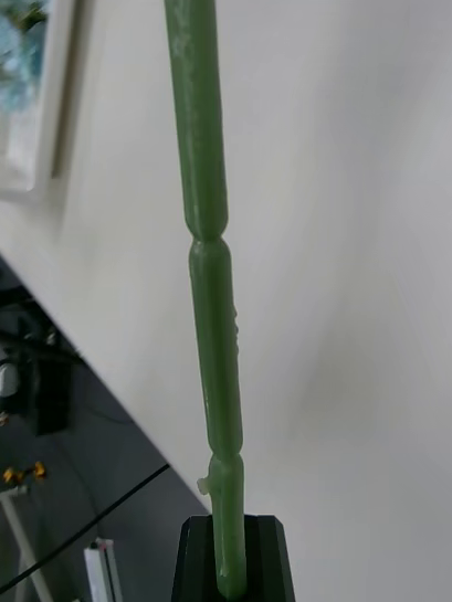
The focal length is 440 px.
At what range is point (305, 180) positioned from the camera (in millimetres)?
297

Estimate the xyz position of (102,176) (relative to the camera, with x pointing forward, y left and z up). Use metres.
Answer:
(0.521, 0.148, 0.149)

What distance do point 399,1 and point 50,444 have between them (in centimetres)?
297.8

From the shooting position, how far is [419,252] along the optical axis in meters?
0.241

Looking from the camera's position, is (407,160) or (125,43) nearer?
(407,160)

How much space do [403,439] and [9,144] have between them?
783 mm

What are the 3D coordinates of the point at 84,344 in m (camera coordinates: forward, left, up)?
(0.575, 0.188, -0.058)

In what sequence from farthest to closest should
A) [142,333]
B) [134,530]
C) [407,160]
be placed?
[134,530] > [142,333] > [407,160]

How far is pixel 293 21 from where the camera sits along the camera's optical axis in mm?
302

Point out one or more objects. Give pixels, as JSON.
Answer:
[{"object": "green stem", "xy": [213, 321]}]

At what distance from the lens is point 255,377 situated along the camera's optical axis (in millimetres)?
338

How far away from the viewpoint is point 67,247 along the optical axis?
60.4 cm

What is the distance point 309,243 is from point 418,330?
9.3 centimetres

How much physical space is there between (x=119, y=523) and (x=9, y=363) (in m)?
1.096

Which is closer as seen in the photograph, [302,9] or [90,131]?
[302,9]

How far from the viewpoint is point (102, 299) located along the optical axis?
0.530 m

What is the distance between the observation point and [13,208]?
78.5 cm

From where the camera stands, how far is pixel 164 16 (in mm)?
416
